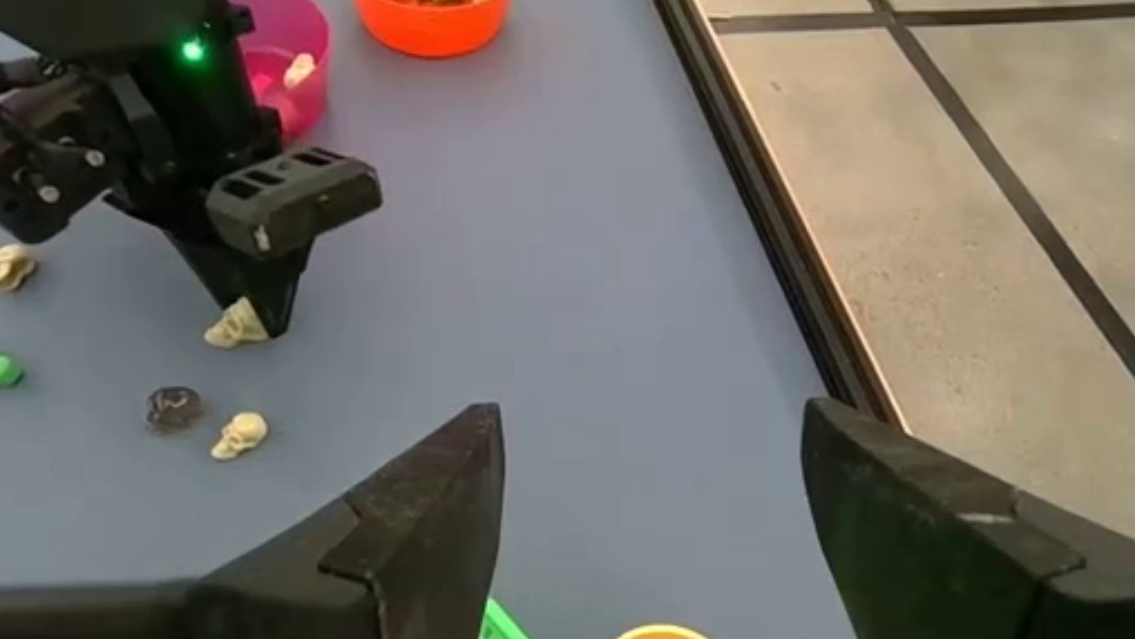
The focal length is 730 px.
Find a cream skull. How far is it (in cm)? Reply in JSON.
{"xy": [244, 432], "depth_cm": 32.2}
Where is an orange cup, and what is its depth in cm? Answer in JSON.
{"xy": [443, 25], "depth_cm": 46.0}
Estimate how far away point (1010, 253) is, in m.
1.566
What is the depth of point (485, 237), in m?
0.411
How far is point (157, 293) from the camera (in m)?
0.365
